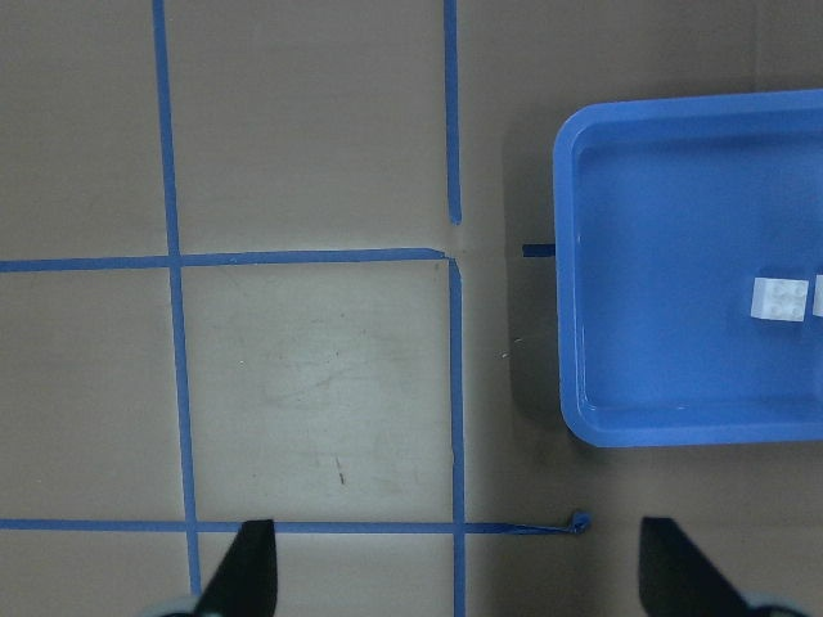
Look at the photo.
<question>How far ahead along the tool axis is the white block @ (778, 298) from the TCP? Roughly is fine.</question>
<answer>31 cm</answer>
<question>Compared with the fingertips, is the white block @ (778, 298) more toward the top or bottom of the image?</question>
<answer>top</answer>
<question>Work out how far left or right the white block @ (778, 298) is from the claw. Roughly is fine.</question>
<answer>27 cm to the right</answer>
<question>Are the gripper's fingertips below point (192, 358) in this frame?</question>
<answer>yes</answer>
